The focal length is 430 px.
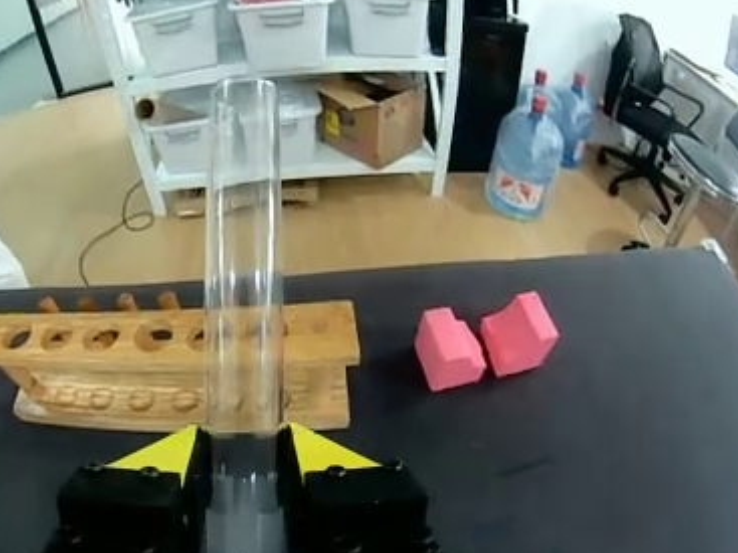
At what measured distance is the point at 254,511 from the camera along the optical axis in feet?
0.289

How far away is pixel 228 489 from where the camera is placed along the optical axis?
3.52 inches

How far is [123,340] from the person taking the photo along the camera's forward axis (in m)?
0.191

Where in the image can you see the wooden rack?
[123, 346]

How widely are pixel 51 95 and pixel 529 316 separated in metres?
3.808

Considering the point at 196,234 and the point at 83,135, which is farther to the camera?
the point at 83,135

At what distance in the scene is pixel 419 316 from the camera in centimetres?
32.9

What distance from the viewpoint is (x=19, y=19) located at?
6.803 ft

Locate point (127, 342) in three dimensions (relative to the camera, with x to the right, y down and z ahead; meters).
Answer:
(-0.122, 0.035, 0.190)

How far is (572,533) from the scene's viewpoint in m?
0.217

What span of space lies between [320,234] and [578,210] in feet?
3.889

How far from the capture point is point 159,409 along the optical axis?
238 millimetres

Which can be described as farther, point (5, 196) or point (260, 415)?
point (5, 196)

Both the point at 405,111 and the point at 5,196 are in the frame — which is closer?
the point at 405,111

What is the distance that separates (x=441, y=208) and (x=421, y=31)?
2.284ft

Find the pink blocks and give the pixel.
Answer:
(519, 338)

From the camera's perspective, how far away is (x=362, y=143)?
1.491 m

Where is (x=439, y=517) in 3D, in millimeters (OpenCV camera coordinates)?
(51, 142, 225)

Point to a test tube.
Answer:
[242,232]

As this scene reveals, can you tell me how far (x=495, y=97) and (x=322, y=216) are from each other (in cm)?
88.4
